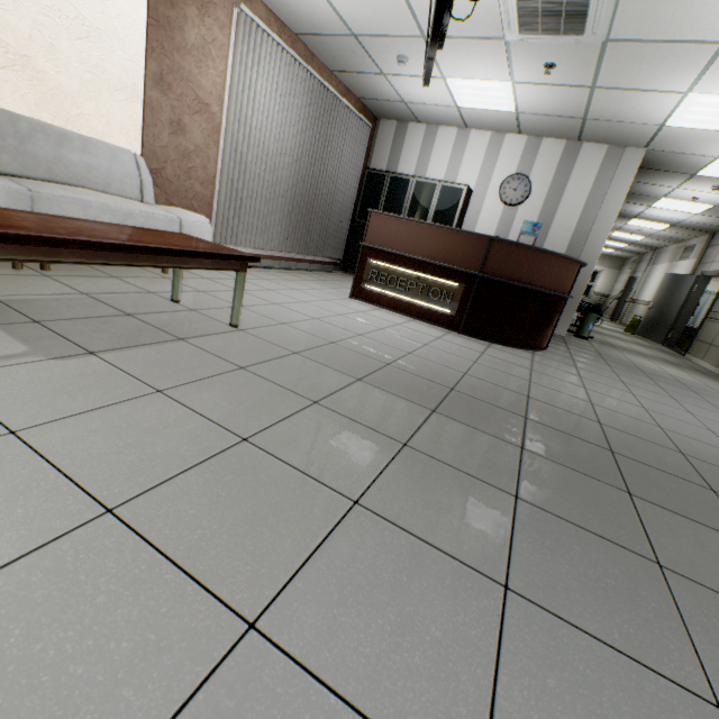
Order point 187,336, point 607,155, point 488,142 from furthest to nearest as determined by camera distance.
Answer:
point 488,142
point 607,155
point 187,336

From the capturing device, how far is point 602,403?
311 cm

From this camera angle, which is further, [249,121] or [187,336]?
[249,121]

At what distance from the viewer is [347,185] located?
7422 mm

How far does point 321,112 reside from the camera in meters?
6.02

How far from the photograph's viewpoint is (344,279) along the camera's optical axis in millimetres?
7160

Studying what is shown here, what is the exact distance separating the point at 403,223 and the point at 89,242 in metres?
3.67

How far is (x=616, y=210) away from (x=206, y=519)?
25.6ft

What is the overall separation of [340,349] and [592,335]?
8.07 m

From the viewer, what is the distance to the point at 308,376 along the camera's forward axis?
83.6 inches

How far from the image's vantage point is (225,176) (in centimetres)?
483

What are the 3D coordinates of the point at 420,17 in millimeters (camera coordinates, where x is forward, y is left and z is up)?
(4074, -694, 3877)

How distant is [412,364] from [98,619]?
239 cm

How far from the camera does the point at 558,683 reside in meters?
0.82

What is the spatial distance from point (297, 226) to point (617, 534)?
634cm

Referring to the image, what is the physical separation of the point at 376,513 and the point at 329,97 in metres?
6.92

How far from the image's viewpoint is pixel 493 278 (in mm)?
4168

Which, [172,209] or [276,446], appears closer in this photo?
[276,446]

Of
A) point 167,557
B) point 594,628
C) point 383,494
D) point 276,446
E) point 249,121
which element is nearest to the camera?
point 167,557

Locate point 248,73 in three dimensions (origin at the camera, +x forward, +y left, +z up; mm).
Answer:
(4602, 1416, 3660)

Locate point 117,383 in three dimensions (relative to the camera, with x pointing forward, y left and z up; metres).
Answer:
(1.56, 1.05, -0.10)

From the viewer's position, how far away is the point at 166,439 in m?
1.29

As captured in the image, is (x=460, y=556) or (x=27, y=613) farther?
(x=460, y=556)
